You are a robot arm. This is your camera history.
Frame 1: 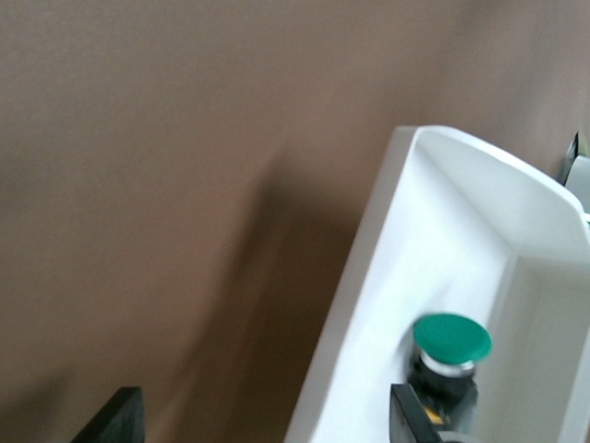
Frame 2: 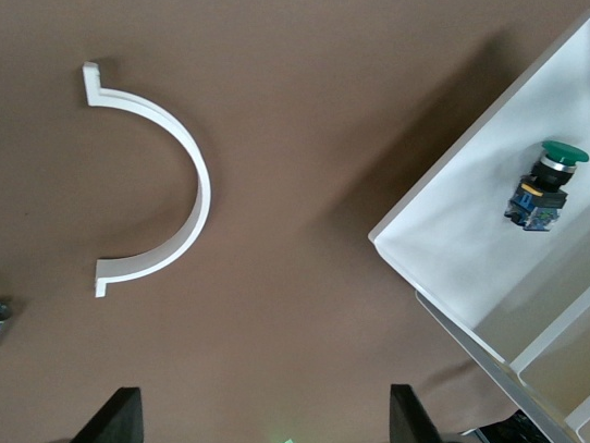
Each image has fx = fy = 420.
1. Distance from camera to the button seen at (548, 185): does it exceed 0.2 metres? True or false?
True
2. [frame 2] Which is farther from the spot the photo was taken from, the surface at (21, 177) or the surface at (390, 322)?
The surface at (390, 322)
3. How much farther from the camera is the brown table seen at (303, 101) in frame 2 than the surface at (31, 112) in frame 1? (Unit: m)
0.220 metres
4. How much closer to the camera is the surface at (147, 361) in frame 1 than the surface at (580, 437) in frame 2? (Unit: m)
0.140 metres
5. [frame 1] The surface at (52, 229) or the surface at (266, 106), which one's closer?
The surface at (52, 229)
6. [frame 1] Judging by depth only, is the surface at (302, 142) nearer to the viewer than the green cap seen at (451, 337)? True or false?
False
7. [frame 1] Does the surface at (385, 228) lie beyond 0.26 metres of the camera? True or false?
False
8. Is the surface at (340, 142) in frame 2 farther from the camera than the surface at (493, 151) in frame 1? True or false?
True
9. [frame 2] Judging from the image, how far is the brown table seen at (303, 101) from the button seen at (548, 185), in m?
About 0.233 metres
